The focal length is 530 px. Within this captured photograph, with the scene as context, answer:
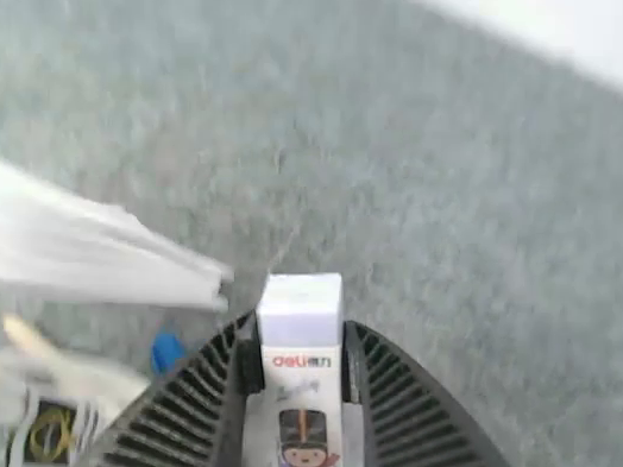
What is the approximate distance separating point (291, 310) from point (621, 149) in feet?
1.11

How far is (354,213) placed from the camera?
0.32m

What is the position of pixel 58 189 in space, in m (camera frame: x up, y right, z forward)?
(0.026, -0.149, 0.326)

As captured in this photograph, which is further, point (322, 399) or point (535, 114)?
point (535, 114)

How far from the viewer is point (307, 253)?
1.006ft

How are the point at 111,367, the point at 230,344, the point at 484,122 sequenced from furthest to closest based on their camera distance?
1. the point at 484,122
2. the point at 111,367
3. the point at 230,344

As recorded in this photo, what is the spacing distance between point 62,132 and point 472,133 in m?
0.27

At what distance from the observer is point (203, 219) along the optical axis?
0.32 meters

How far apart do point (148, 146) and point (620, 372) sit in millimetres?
304

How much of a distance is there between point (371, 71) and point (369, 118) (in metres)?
0.04

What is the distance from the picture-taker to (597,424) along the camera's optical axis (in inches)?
10.49

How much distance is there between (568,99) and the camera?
0.39m

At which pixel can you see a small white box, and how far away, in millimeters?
[300,297], 126 millimeters

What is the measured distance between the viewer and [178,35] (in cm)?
39.3

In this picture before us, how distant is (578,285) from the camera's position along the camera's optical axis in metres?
0.31

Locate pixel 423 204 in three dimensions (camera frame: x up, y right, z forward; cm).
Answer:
(1.8, 6.9, 32.9)

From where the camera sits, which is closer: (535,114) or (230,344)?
(230,344)

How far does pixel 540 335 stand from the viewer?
288 mm
